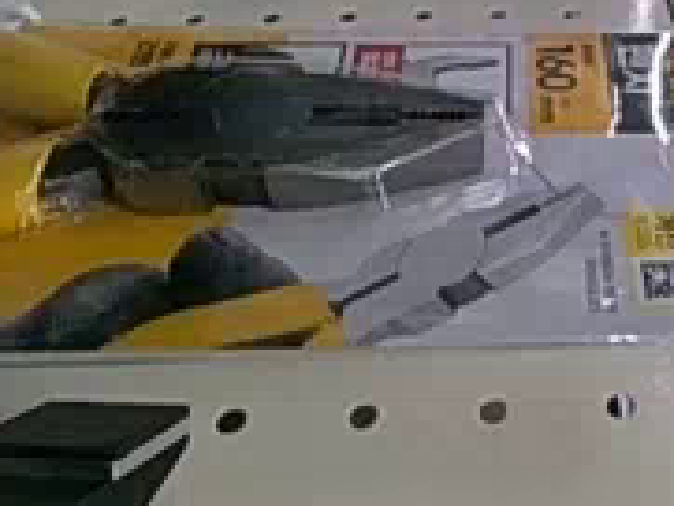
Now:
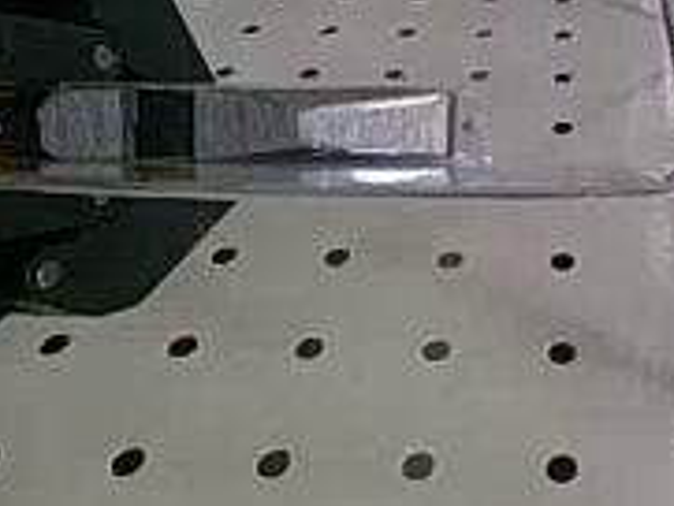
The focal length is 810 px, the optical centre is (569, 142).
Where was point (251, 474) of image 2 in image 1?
[344, 426]
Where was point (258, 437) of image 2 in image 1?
[345, 393]
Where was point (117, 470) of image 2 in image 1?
[222, 428]
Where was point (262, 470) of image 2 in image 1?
[354, 422]
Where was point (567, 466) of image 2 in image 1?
[624, 404]
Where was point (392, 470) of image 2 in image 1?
[471, 416]
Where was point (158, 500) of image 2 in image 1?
[265, 452]
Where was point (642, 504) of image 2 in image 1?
out of view
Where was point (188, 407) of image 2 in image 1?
[276, 371]
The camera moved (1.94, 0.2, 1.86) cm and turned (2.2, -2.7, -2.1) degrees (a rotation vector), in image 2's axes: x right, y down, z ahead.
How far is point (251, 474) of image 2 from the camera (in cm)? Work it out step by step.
Same point in image 1: (344, 426)
Lens distortion: small
With the camera's turn undone = (344, 426) rotated by (-2.2, 2.7, 2.1) degrees = (371, 450)
Shift in x = 371 - 251 = 120 px
Pixels from centre = 371 - 569 = -198 px
Depth = (focal length * move right - pixels from centre * move ahead) / shift = (810 * 1.94 - (-198) * 1.86) / 120 = (1571.4 - (-368.28)) / 120 = 1939.68 / 120 = 16.2 cm
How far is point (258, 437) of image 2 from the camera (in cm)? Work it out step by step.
Same point in image 1: (345, 393)
Lens distortion: small
With the camera's turn undone = (345, 393) rotated by (-2.2, 2.7, 2.1) degrees = (373, 416)
Shift in x = 373 - 258 = 115 px
Pixels from centre = 373 - 569 = -196 px
Depth = (focal length * move right - pixels from centre * move ahead) / shift = (810 * 1.94 - (-196) * 1.86) / 115 = (1571.4 - (-364.56)) / 115 = 1935.96 / 115 = 16.8 cm
